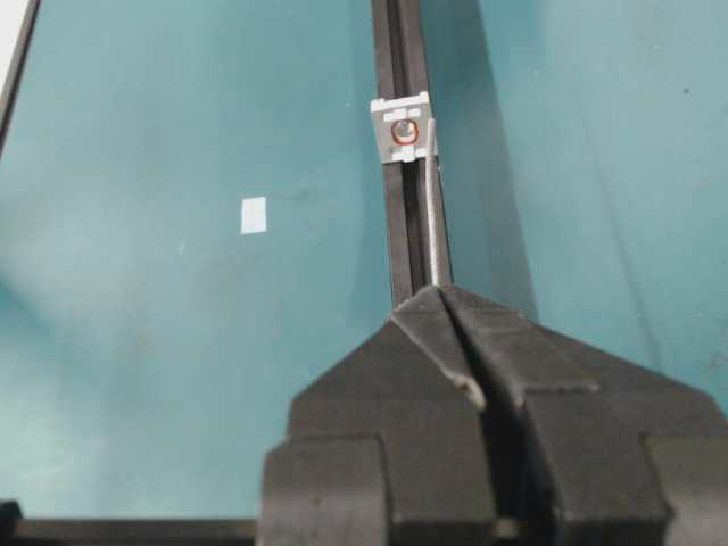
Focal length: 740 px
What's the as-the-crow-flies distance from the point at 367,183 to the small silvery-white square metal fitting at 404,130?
Approximately 0.060 m
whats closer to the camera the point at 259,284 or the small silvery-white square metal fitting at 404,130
The small silvery-white square metal fitting at 404,130
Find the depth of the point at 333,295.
Approximately 0.280 m
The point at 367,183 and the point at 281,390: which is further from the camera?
The point at 367,183
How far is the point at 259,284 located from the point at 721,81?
Approximately 0.202 m
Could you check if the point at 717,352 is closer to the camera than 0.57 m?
Yes
